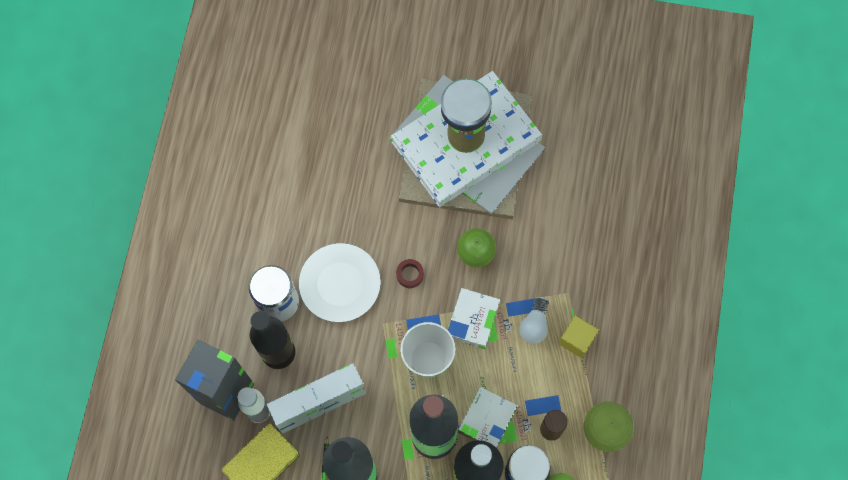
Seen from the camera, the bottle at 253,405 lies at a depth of 2.01 m.
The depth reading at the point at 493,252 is 2.16 m.
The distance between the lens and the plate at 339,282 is 2.19 m.
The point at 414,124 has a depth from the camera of 2.22 m.
